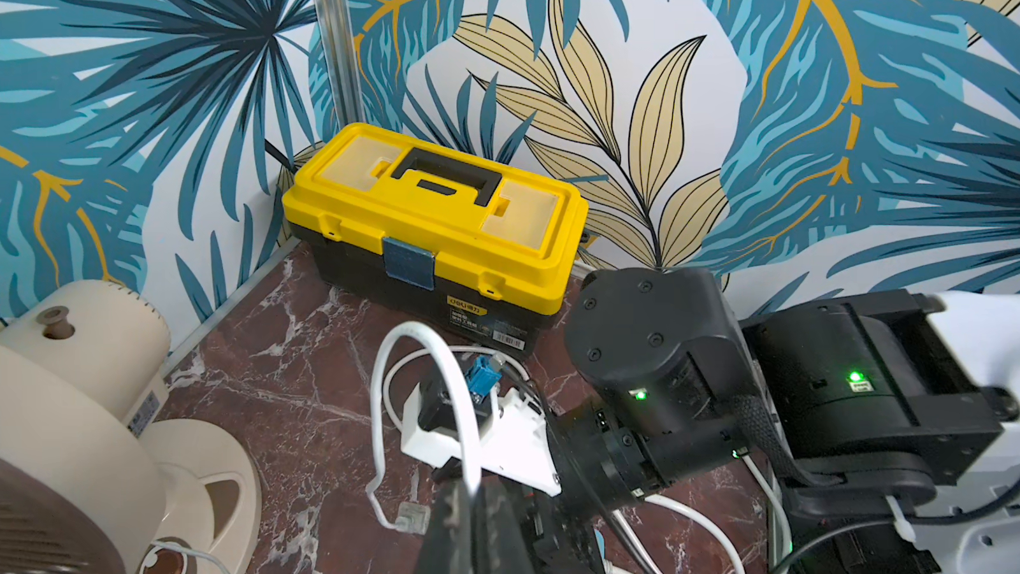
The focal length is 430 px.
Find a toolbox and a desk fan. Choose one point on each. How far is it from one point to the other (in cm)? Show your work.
Toolbox: at (442, 232), depth ≈ 46.8 cm
Desk fan: at (26, 479), depth ≈ 20.1 cm
Gap across the image ≈ 21.7 cm
Depth gap = 46.8 - 20.1 = 26.7 cm
Total distance = sqrt(gap across the image^2 + depth gap^2) = sqrt(21.7^2 + 26.7^2) = 34.4 cm
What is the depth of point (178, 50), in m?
0.472
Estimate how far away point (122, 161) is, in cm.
45.5
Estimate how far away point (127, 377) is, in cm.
33.3
